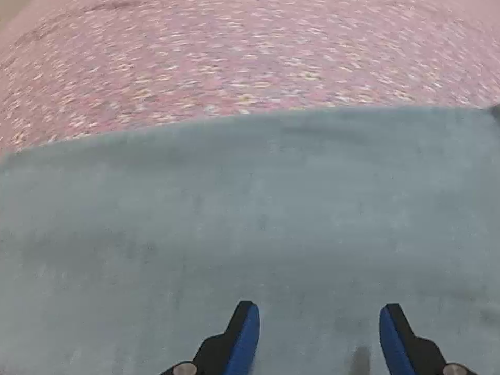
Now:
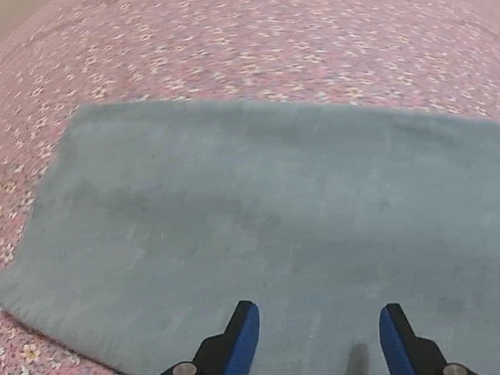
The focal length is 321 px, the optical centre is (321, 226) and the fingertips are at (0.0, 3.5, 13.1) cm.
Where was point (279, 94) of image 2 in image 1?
[168, 115]
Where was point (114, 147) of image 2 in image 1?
[25, 192]
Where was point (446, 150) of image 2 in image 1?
[348, 146]
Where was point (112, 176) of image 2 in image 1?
[25, 221]
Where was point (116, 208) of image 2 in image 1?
[31, 249]
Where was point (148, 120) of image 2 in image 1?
[51, 163]
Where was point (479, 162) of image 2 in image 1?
[395, 152]
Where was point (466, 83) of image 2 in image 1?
[388, 67]
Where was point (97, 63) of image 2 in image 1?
[19, 107]
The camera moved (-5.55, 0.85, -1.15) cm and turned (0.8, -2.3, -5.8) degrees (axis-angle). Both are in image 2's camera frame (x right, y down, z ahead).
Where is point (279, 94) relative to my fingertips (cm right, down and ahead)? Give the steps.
Same point in image 1: (168, 115)
Lens distortion: too large to triangulate
Depth ~ 19.5 cm
Right of the camera ~ -2.7 cm
Down from the camera ~ -8.6 cm
From the fingertips = (right, down, depth) - fingertips = (-2.7, -8.6, 19.5) - (0.0, 3.5, 13.1) = (-2.7, -12.1, 6.4) cm
Between the fingers? no
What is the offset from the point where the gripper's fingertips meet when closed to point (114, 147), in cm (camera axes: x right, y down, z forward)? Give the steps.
Same point in image 1: (25, 192)
Lens distortion: too large to triangulate
Depth ~ 15.3 cm
Right of the camera ~ -12.0 cm
Down from the camera ~ -4.6 cm
From the fingertips = (right, down, depth) - fingertips = (-12.0, -4.6, 15.3) - (0.0, 3.5, 13.1) = (-12.0, -8.1, 2.2) cm
Between the fingers? no
